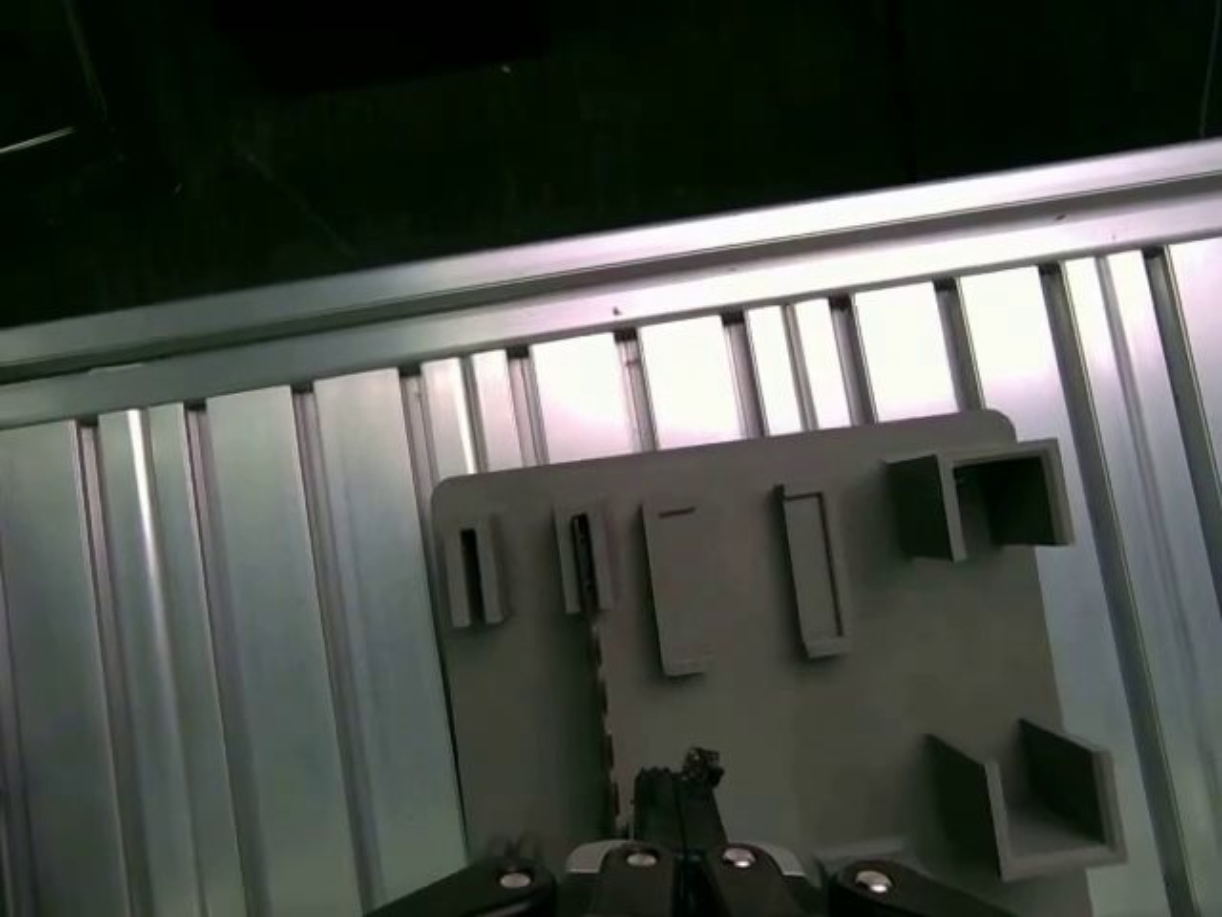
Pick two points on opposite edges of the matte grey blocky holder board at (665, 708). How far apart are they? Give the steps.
True size ≈ 20.8 cm
Endpoints: (455, 735), (1050, 661)
Size in the image = sqrt((1050 - 455)^2 + (735 - 661)^2) = 600 px
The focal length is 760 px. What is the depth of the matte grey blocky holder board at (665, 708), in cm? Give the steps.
Depth = focal length * true size / size in the image = 760 * 20.8 / 600 = 26.3 cm
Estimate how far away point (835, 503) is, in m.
0.259
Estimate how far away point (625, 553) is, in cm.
26.1
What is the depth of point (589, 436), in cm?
27.0
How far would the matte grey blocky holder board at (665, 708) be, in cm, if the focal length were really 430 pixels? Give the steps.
Depth = focal length * true size / size in the image = 430 * 20.8 / 600 = 14.9 cm
